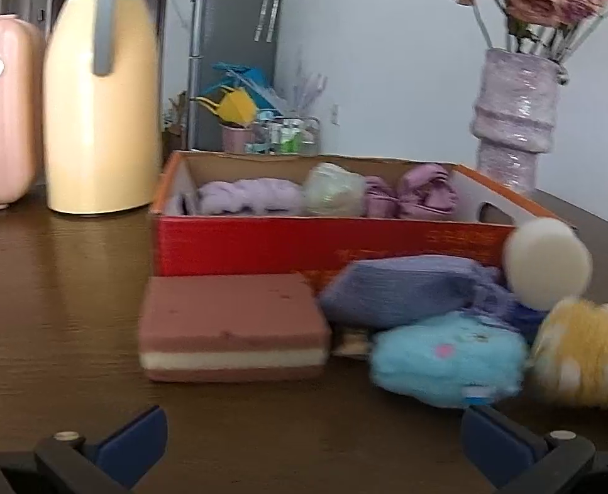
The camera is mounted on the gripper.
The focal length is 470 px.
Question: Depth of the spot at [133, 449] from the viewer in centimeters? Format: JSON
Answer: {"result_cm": 11}

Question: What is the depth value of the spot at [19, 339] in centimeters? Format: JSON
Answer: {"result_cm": 26}

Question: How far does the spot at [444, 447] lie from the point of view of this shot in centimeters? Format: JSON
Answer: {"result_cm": 21}

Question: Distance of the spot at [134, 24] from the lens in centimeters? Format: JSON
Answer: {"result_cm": 44}

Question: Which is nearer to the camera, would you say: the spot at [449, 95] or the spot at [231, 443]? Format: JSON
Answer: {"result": "spot at [231, 443]"}

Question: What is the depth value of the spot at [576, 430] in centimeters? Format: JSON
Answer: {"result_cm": 22}

